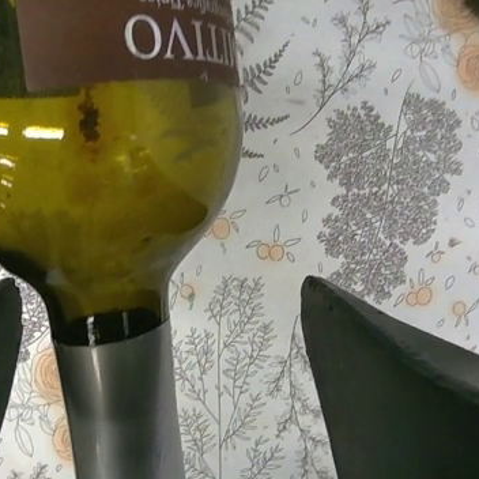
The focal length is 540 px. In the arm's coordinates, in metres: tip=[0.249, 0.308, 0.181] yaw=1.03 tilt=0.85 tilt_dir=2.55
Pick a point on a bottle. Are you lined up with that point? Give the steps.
Bottle: at (67, 17)
Where the gripper would land if it went straight down: (158, 292)
Offset right in the picture ~ -0.017 m
Offset up in the picture ~ 0.056 m
Picture right, in the arm's axes = (cos(yaw), sin(yaw)) = (cos(1.03), sin(1.03)) = (0.515, 0.857)
Picture up, in the arm's axes = (-sin(yaw), cos(yaw)) = (-0.857, 0.515)
Move = offset right * picture right + offset up * picture up = -0.017 * (0.515, 0.857) + 0.056 * (-0.857, 0.515) = (-0.057, 0.014) m
Target = tip + move = (0.249, 0.308) + (-0.057, 0.014) = (0.192, 0.322) m
Distance to move = sqrt((-0.057)**2 + 0.014**2) = 0.059 m
Lined up (within 0.02 m)? 0.059 >= 0.02, so no
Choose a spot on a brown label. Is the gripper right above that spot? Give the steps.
Brown label: at (119, 3)
Where the gripper would land if it went straight down: (158, 292)
Offset right in the picture ~ -0.009 m
Offset up in the picture ~ 0.059 m
Picture right, in the arm's axes = (cos(yaw), sin(yaw)) = (cos(1.03), sin(1.03)) = (0.515, 0.857)
Picture up, in the arm's axes = (-sin(yaw), cos(yaw)) = (-0.857, 0.515)
Move = offset right * picture right + offset up * picture up = -0.009 * (0.515, 0.857) + 0.059 * (-0.857, 0.515) = (-0.055, 0.023) m
Target = tip + move = (0.249, 0.308) + (-0.055, 0.023) = (0.194, 0.331) m
Distance to move = sqrt((-0.055)**2 + 0.023**2) = 0.060 m
Lined up (within 0.02 m)? 0.060 >= 0.02, so no
